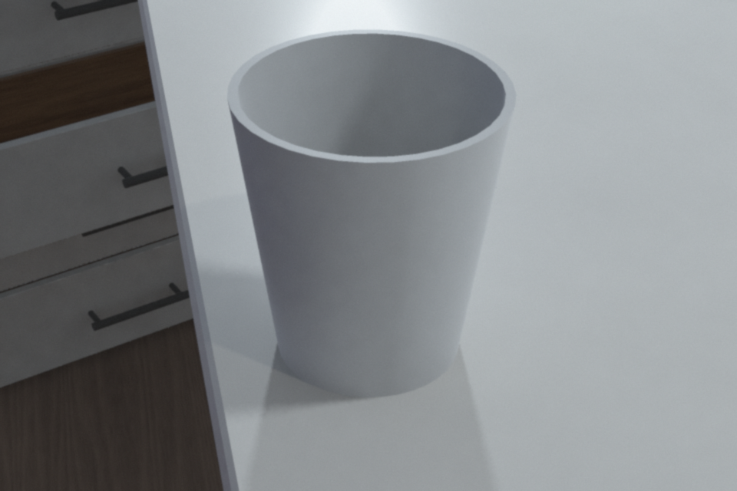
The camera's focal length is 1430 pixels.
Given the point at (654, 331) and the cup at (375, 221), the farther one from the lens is the point at (654, 331).
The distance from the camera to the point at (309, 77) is 18 in.
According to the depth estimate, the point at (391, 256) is 16 in from the camera.
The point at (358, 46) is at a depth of 18 in.
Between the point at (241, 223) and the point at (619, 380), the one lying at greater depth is the point at (241, 223).
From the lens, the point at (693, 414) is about 17 in away.
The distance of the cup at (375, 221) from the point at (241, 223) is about 5 in.
